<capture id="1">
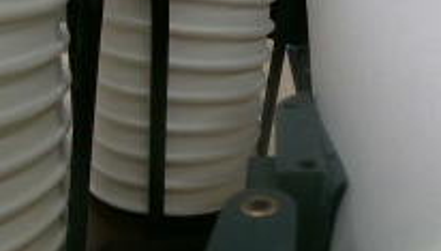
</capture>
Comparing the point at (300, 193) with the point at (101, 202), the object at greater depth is the point at (101, 202).
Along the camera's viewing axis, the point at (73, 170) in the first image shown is 17.0 cm out.
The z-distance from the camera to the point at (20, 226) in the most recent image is 15.6 cm.
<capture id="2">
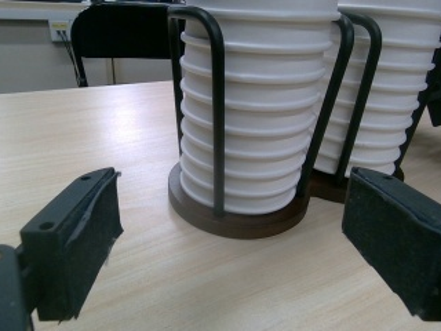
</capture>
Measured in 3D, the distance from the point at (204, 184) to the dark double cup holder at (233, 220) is 2.9 cm.
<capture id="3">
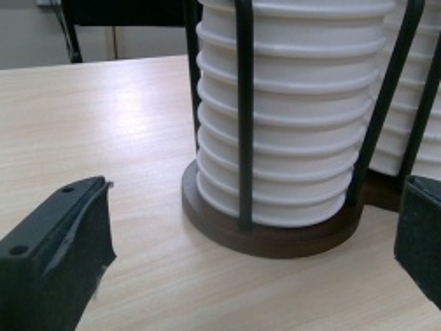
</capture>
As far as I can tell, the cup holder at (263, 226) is 19.3 cm from the camera.
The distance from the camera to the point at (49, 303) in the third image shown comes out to 6.5 cm.
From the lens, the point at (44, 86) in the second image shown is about 133.7 cm away.
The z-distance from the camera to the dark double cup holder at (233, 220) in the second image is 19.3 cm.
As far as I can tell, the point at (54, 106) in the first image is 15.7 cm from the camera.
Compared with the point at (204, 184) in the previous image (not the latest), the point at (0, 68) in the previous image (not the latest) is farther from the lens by 102.9 cm.
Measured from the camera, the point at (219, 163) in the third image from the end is 21.1 cm away.
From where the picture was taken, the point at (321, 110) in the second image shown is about 19.2 cm away.
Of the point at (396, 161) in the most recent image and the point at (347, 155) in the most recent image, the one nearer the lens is the point at (347, 155) in the most recent image.
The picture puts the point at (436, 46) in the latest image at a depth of 18.8 cm.
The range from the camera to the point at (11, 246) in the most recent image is 6.4 cm.
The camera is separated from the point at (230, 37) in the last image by 15.8 cm.
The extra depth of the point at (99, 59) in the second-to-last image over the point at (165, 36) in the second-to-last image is 39.5 cm.
